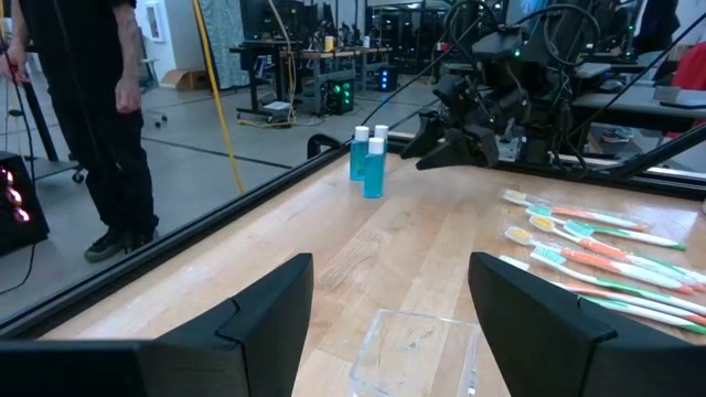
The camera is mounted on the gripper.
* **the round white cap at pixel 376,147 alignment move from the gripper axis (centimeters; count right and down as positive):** 2, 5
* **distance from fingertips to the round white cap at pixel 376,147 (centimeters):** 43
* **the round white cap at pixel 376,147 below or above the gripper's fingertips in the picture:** above
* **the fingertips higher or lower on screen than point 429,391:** higher
